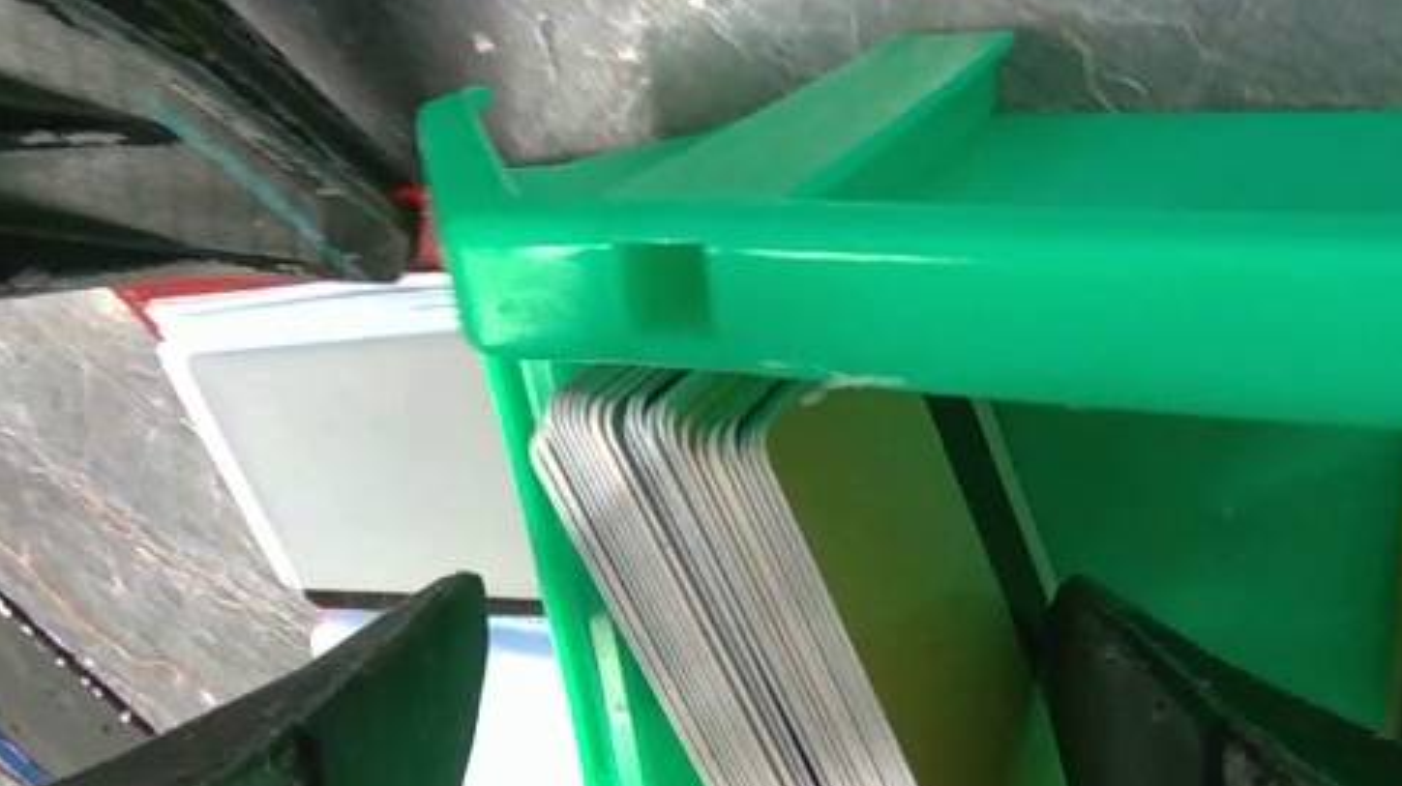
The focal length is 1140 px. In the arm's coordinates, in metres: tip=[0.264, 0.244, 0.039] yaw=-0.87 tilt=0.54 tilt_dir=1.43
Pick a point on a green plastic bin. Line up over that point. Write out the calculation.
Green plastic bin: at (1217, 314)
Where the gripper would land: (833, 494)
Offset right in the image ~ 0.049 m
Offset up in the image ~ 0.061 m
Image right, in the arm's axes = (cos(yaw), sin(yaw)) = (cos(-0.87), sin(-0.87)) = (0.645, -0.764)
Image up, in the arm's axes = (-sin(yaw), cos(yaw)) = (0.764, 0.645)
Move = offset right * image right + offset up * image up = 0.049 * (0.645, -0.764) + 0.061 * (0.764, 0.645) = (0.078, 0.002) m
Goal = tip + move = (0.264, 0.244) + (0.078, 0.002) = (0.342, 0.246) m
Length of the move = sqrt(0.078**2 + 0.002**2) = 0.078 m
Lined up already (within 0.02 m)? 0.078 >= 0.02, so no
